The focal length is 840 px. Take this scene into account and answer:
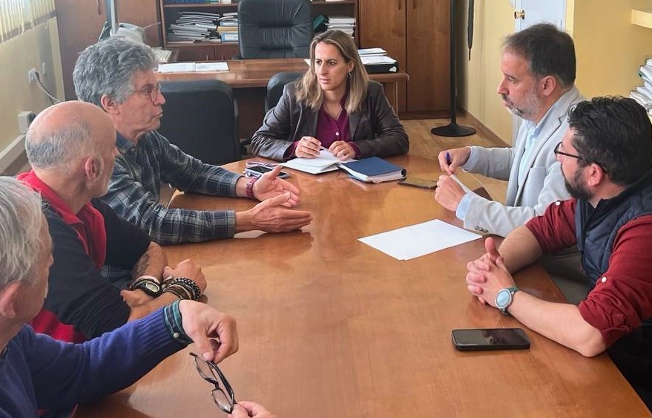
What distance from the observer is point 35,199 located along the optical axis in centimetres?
113

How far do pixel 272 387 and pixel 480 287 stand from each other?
0.56 m

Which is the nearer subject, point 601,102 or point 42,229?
point 42,229

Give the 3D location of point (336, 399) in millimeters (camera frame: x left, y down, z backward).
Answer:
(-18, 325, -1426)

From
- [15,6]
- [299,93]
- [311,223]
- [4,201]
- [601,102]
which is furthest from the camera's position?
[15,6]

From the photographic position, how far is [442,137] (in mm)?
6592

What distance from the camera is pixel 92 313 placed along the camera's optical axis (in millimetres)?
1687

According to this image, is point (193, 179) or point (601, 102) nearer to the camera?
point (601, 102)

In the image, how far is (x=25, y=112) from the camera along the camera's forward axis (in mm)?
5337

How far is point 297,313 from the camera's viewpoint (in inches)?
70.2

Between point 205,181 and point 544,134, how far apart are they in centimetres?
108

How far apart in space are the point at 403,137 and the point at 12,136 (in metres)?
2.79

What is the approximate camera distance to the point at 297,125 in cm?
336

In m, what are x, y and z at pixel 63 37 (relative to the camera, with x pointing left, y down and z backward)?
(2.04, -1.33, -6.50)

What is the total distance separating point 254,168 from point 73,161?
1.27 m

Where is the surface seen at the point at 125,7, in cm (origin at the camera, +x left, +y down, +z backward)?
(155, -156, -649)

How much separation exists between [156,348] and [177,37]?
551 cm

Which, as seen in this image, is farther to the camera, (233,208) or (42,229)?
(233,208)

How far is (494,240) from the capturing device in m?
2.24

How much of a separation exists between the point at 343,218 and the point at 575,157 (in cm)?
80

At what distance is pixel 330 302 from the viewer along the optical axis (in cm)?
184

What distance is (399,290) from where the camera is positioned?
1.89 metres

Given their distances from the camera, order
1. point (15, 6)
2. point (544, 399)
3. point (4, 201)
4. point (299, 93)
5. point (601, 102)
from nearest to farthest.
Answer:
point (4, 201) < point (544, 399) < point (601, 102) < point (299, 93) < point (15, 6)
